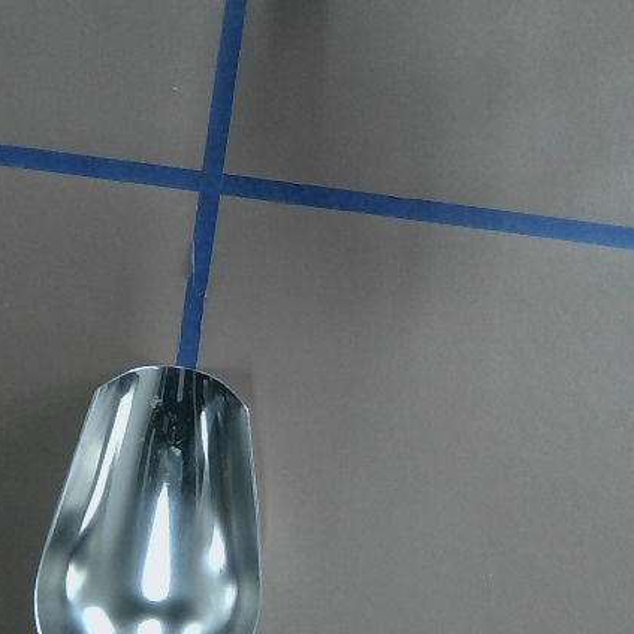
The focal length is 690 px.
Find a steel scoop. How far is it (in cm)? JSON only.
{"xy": [147, 554], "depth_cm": 31.1}
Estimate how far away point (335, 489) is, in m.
0.33
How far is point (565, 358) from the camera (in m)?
0.33
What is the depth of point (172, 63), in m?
0.33
